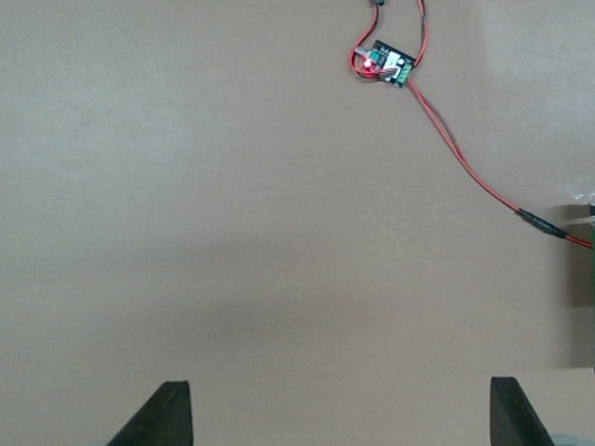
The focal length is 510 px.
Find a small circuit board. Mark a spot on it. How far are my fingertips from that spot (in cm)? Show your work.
Where the fingertips would meet: pixel (343, 391), depth ~ 16.4 cm
Small circuit board: pixel (390, 62), depth ~ 55.0 cm
Ahead = object depth - fingertip depth = 55.0 - 16.4 = 38.6 cm
Right of the fingertips ~ 2.6 cm
Down from the fingertips ~ -21.1 cm
Distance = sqrt(ahead**2 + right**2 + down**2) = sqrt(38.6**2 + 2.6**2 + (-21.1)**2) = 44.1 cm
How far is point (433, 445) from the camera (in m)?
0.60
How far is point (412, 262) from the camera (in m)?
0.58
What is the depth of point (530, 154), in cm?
56.0
